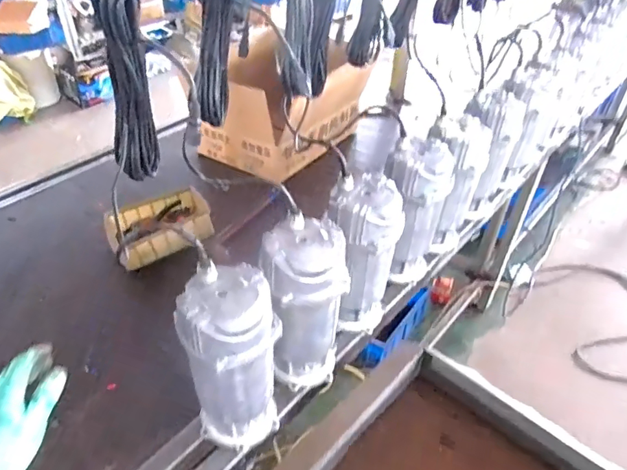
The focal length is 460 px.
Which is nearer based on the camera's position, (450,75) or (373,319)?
(373,319)

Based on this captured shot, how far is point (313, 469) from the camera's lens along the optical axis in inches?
28.98

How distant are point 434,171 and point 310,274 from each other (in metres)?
0.360

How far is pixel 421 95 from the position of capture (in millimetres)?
1861

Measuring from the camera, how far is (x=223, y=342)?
1.866 ft

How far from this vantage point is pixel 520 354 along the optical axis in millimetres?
2042

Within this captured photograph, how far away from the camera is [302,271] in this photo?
66.9cm

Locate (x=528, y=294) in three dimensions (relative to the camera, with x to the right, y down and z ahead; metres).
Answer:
(0.992, 0.280, 2.303)

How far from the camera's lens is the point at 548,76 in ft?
4.118

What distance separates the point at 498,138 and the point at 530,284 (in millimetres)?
1420

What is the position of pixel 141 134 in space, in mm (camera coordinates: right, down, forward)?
(-298, -173, 758)

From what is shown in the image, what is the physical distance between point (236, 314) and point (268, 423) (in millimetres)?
283

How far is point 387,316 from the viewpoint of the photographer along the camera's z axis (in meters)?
1.006

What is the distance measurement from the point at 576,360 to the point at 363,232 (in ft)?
5.380

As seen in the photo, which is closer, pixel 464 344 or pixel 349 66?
pixel 349 66

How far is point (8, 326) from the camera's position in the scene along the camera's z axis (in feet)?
3.001

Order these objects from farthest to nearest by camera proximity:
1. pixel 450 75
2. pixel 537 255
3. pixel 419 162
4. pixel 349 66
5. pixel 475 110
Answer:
pixel 537 255, pixel 450 75, pixel 349 66, pixel 475 110, pixel 419 162

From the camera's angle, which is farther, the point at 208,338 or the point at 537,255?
the point at 537,255

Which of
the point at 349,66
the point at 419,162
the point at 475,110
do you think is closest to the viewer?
the point at 419,162

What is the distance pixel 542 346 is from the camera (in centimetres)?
205.2

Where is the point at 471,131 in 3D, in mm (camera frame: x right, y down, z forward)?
(316, -212, 981)

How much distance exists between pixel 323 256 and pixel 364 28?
77.3 cm

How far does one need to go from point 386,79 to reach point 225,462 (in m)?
1.625
